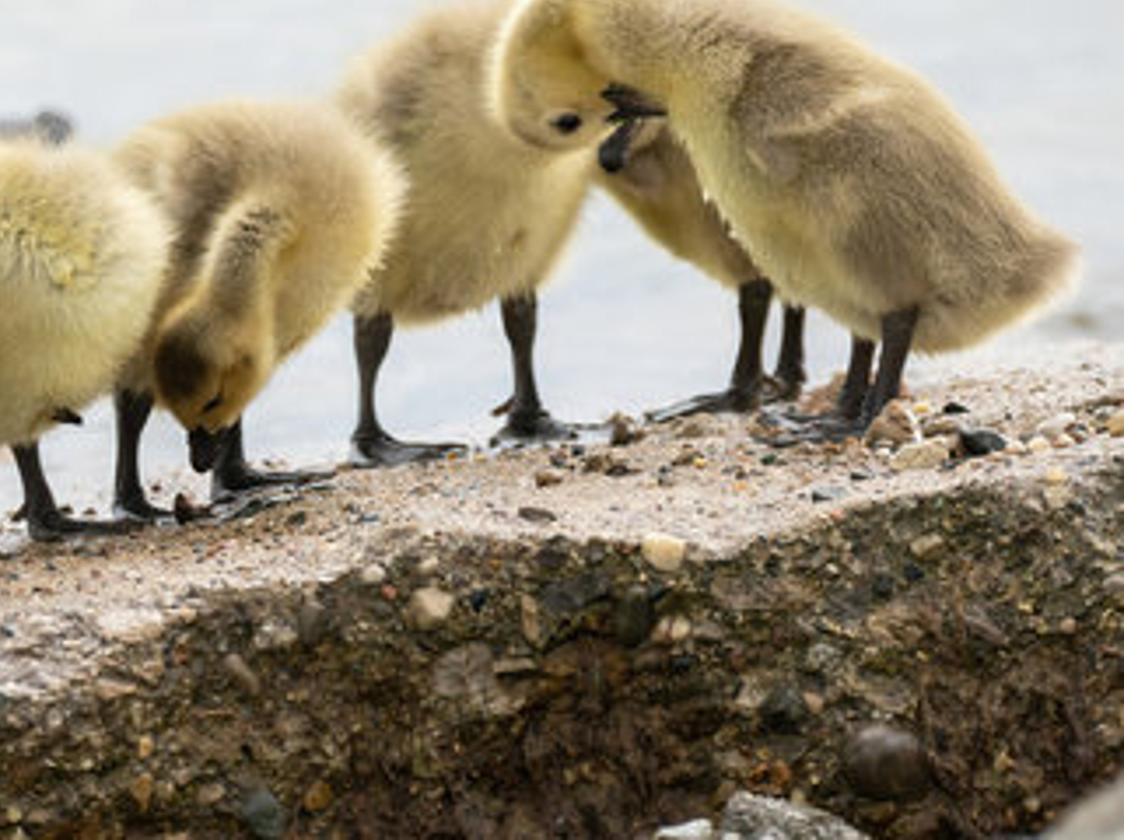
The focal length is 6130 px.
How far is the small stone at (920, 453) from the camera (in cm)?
1020.3
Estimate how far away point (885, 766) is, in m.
8.977
